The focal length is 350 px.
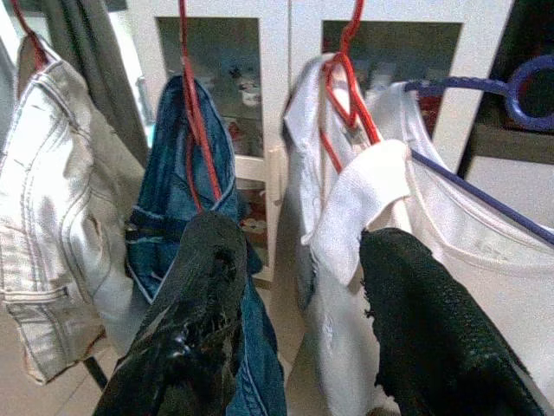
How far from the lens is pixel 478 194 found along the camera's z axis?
251 millimetres

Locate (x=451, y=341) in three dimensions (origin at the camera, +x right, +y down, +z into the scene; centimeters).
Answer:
(3.1, 2.4, 6.1)

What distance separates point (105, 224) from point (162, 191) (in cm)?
7.1

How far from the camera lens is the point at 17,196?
0.29 m

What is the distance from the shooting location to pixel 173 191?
0.41m

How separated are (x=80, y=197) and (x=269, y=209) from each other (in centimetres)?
66.7

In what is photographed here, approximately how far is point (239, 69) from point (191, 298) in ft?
3.01

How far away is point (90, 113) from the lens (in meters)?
0.40

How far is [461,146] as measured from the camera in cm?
71.8

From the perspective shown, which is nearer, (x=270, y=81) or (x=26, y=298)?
(x=26, y=298)

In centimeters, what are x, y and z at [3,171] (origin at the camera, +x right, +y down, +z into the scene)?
(-22.2, -2.7, 28.4)

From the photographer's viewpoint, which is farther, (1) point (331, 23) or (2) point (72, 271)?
(1) point (331, 23)

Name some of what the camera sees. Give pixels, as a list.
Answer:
- shirt collar [363,198]

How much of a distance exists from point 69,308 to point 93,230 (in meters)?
0.08

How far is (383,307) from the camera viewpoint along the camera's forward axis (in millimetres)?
87

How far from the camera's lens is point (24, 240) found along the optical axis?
0.947 feet

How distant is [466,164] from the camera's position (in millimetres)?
761

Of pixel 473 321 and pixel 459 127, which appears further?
pixel 459 127
